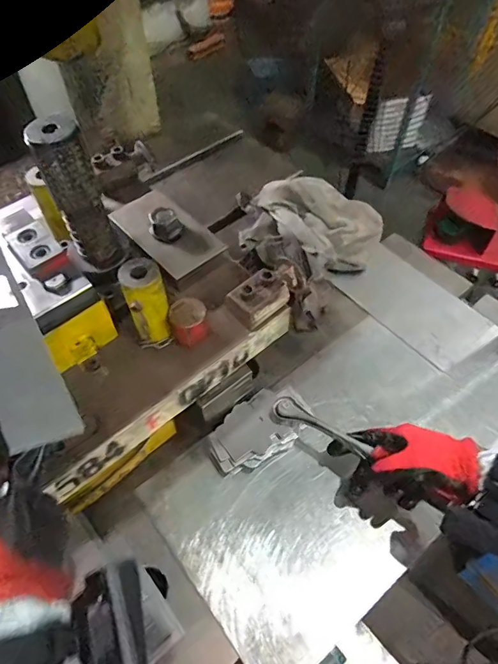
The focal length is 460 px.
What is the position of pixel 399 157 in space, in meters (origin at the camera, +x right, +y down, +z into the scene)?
(0.783, -0.910, 2.376)

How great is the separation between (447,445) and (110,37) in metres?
0.824

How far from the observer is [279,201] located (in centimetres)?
73.6

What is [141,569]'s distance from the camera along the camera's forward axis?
19.21 inches

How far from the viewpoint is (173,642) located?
0.454 meters

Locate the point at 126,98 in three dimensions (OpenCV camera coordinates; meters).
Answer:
(-0.235, -0.449, 0.878)

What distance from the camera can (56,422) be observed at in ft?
1.191

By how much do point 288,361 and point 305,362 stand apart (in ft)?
0.080

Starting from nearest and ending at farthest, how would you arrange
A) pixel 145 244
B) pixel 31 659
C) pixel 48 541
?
pixel 31 659, pixel 48 541, pixel 145 244

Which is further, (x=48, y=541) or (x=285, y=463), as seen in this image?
(x=285, y=463)

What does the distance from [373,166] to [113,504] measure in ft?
7.768

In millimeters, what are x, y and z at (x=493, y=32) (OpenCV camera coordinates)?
(1188, -1455, 2218)

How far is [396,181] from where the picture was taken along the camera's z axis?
249.3 centimetres

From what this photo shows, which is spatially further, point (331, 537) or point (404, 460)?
point (331, 537)

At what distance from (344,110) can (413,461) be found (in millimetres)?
2262

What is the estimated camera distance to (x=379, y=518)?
20.57 inches

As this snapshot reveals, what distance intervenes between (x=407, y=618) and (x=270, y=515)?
93.1 cm

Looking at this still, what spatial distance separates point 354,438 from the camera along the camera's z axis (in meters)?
0.500

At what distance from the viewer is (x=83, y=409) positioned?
0.463m

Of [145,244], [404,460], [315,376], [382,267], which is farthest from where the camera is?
[382,267]

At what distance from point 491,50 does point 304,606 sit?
2.775 m

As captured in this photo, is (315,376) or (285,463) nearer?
(285,463)

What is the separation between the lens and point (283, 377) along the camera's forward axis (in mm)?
624
